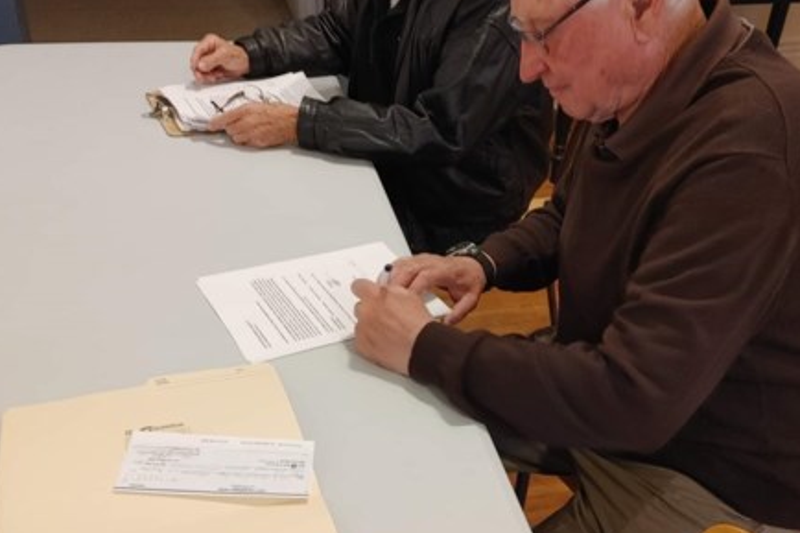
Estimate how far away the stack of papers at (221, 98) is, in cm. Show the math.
Edges: (149, 113), (324, 96)
Physical size ~ 33.5 cm
Size in the image = sqrt((324 - 149)**2 + (113 - 96)**2) = 176 px
Focal length ~ 940 px
Distance = focal length * physical size / size in the image = 940 * 33.5 / 176 = 178.9 cm
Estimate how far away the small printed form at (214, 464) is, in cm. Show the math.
Edges: (121, 461), (313, 470)
Physical size ~ 19.0 cm
Size in the image = sqrt((313 - 121)**2 + (470 - 461)**2) = 192 px
Distance = focal length * physical size / size in the image = 940 * 19.0 / 192 = 93.0 cm
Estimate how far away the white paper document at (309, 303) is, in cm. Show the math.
Edges: (203, 297), (397, 257)
Physical size ~ 25.6 cm
Size in the image = sqrt((397 - 203)**2 + (297 - 257)**2) = 198 px
Distance = focal length * physical size / size in the image = 940 * 25.6 / 198 = 121.5 cm
